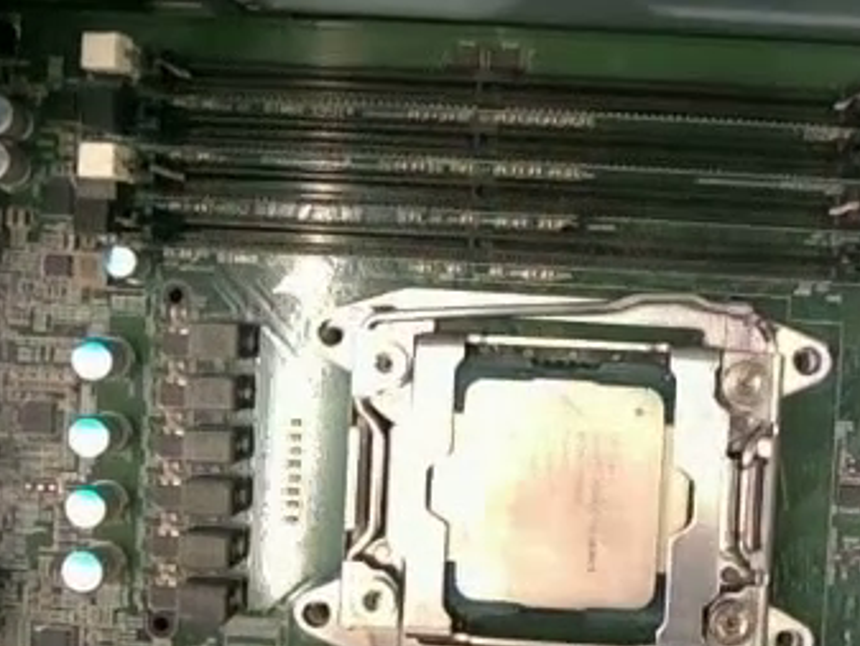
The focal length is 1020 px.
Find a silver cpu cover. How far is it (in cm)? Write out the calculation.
Location: (562, 458)
Opposite edges: (349, 472), (774, 499)
Size in pixels = √((774 − 349)² + (499 − 472)²) = 426 px
True size ≈ 8.2 cm
Depth = focal length × true size / size in pixels = 1020 × 8.2 / 426 = 19.6 cm
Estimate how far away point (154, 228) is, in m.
0.19
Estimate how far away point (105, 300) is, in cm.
20.3
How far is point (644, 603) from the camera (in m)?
0.19
